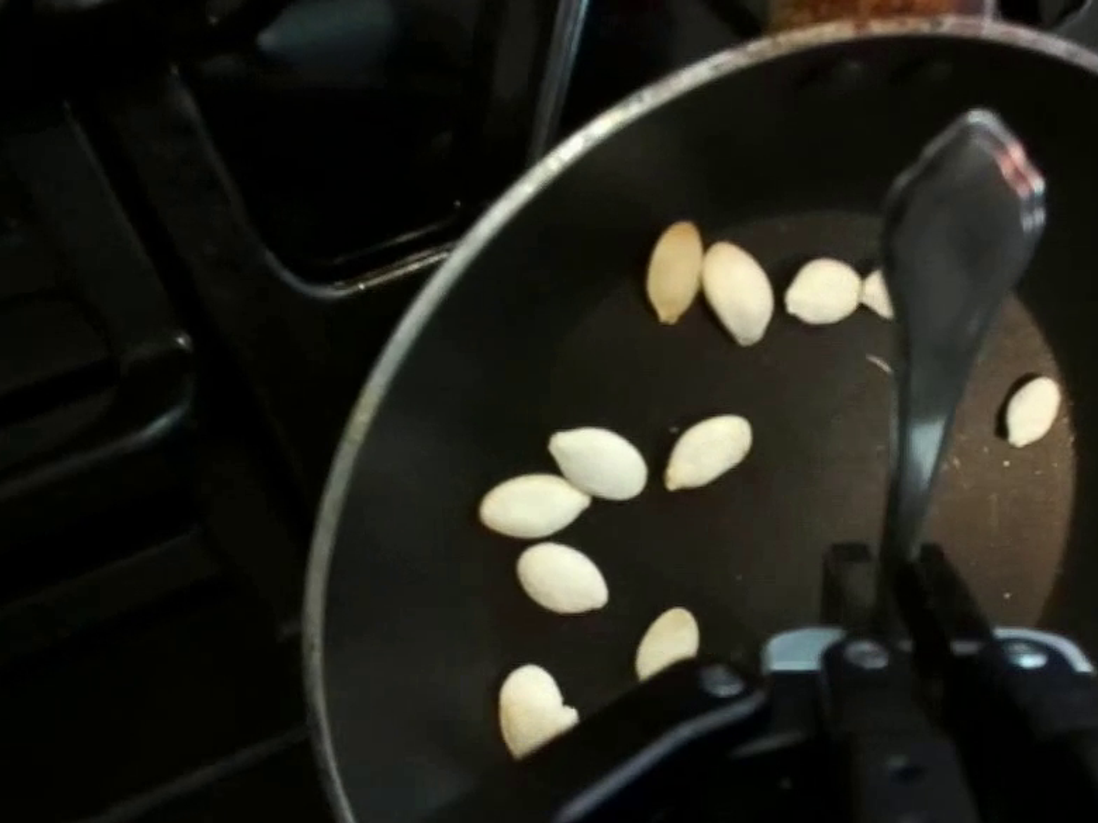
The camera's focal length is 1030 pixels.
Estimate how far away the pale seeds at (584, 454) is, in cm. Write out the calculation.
Actual size ≈ 2.1 cm
Endpoints: (551, 438), (645, 485)
Apparent size = √((645 - 551)² + (485 - 438)²) = 105 px
Distance from the camera = focal length · actual size / apparent size = 1030 · 2.1 / 105 = 20.6 cm
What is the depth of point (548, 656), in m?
0.209
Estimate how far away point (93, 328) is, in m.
0.197
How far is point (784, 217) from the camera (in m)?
0.197
